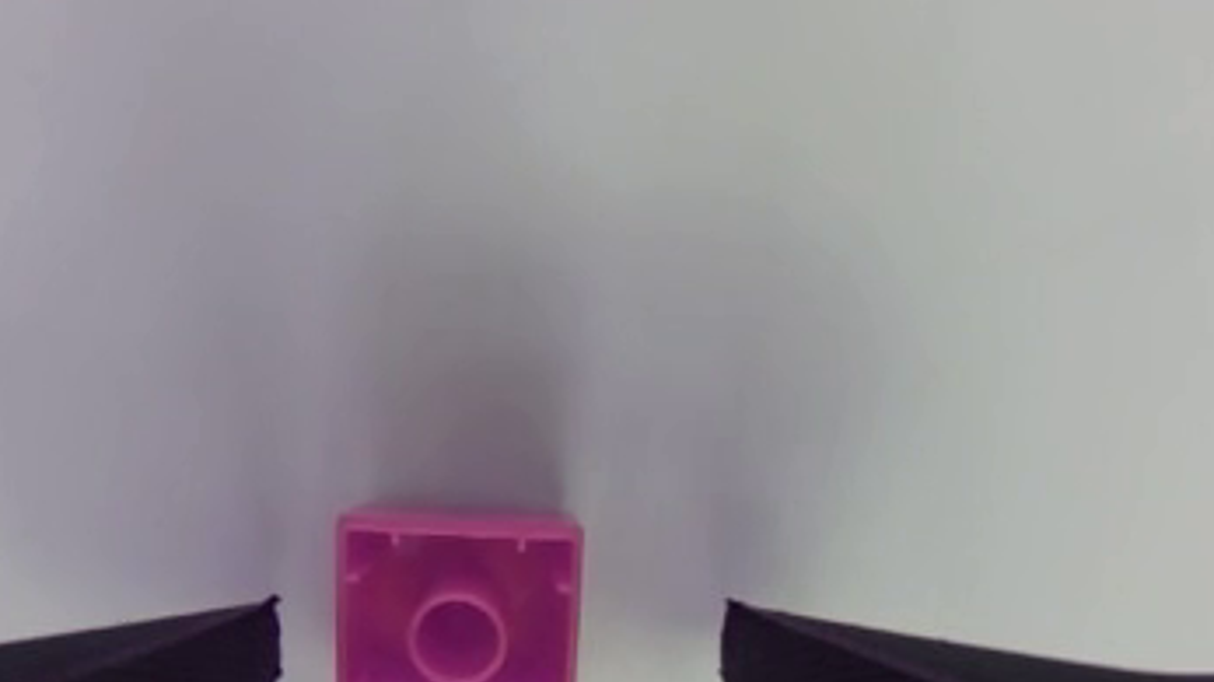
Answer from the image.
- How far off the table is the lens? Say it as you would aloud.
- twelve centimetres
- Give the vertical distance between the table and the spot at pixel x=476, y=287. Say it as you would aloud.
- zero centimetres
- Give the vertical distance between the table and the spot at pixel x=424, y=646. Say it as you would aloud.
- two centimetres
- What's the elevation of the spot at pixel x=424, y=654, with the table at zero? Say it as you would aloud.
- two centimetres
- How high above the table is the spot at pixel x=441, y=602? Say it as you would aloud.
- two centimetres
